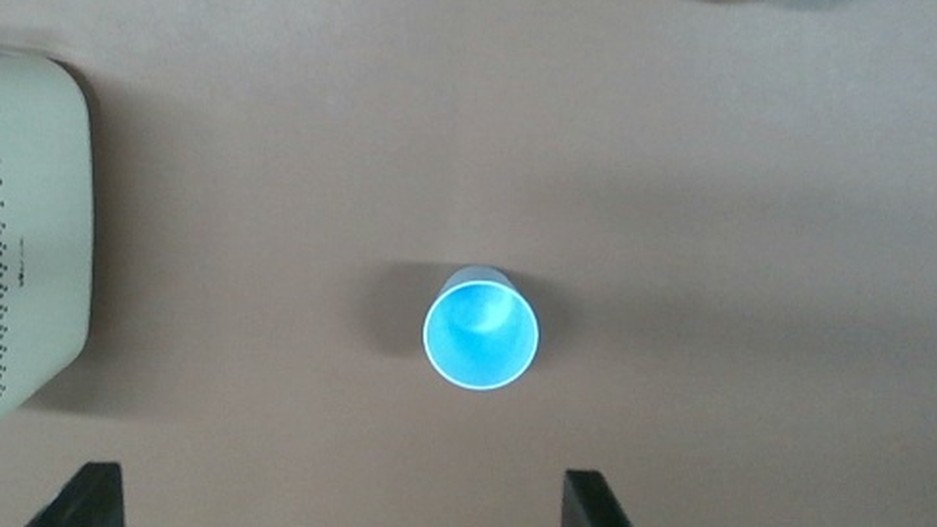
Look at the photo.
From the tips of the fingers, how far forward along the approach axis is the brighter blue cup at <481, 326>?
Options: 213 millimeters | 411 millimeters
411 millimeters
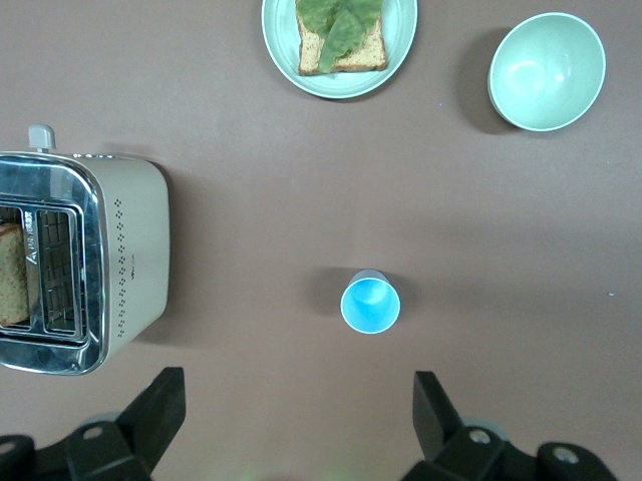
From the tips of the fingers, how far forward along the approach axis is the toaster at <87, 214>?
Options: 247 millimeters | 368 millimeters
247 millimeters
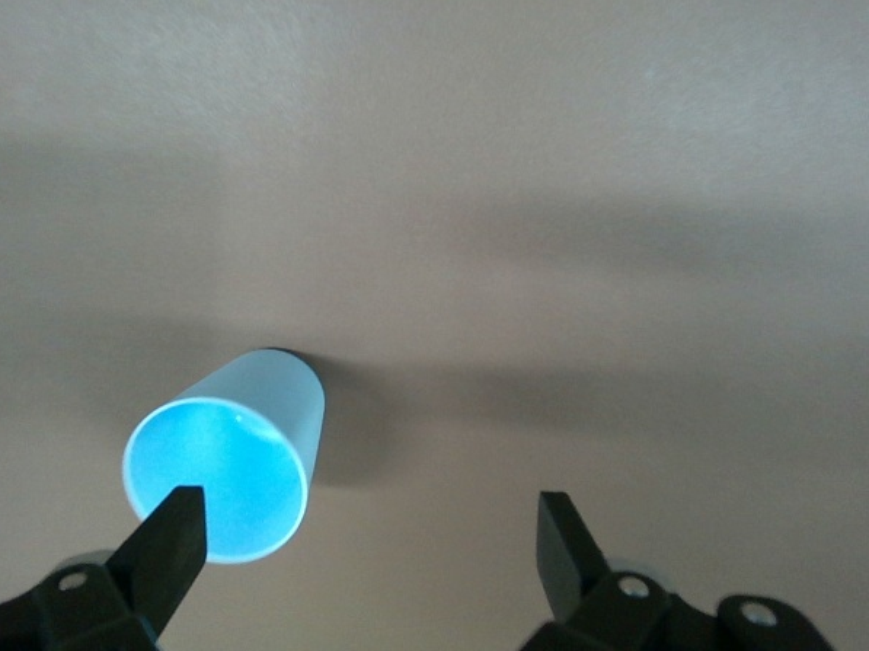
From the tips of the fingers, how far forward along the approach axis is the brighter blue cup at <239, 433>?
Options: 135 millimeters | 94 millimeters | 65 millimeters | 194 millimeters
135 millimeters
